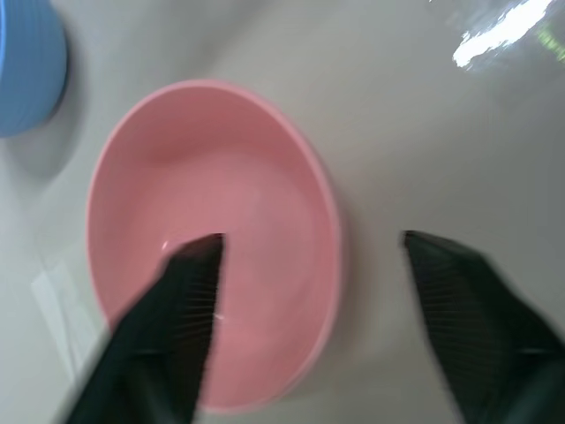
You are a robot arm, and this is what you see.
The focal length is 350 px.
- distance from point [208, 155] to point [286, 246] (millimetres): 64
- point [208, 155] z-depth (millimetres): 184
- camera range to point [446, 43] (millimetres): 142
